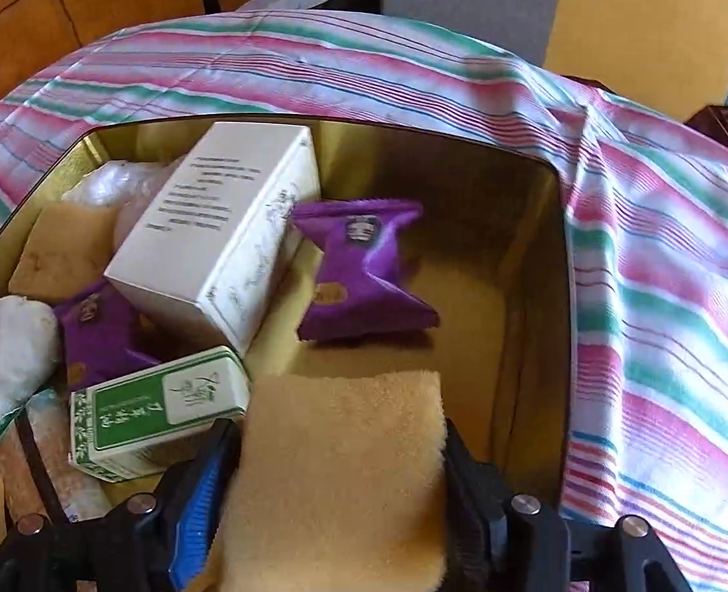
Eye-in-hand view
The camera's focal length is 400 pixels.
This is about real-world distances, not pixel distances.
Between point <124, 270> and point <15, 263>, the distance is 11.8 cm.
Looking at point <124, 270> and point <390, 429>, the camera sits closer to point <390, 429>.
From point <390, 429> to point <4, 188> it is 42.0 cm.
